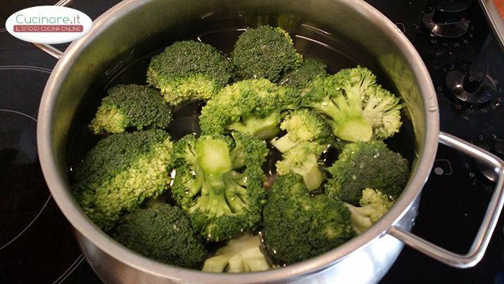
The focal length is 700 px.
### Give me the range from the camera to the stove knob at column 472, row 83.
around 50.4 cm

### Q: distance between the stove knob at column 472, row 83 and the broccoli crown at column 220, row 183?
around 19.9 cm

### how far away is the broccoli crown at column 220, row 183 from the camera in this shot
around 44.7 cm

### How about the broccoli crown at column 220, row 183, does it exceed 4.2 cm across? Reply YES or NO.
YES

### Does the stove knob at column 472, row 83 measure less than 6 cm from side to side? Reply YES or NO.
YES

